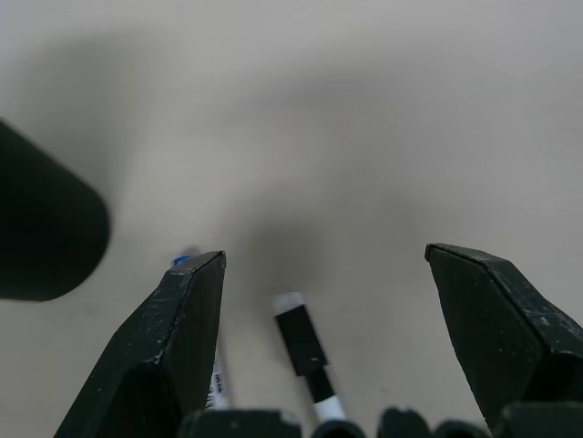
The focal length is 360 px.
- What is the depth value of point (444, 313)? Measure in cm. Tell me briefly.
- Relative to the camera, point (444, 313) sits at a depth of 9.3 cm.
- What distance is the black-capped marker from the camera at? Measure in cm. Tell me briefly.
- The black-capped marker is at a depth of 13.8 cm.
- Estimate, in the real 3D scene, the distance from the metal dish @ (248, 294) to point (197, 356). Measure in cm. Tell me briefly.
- I don't see a metal dish.
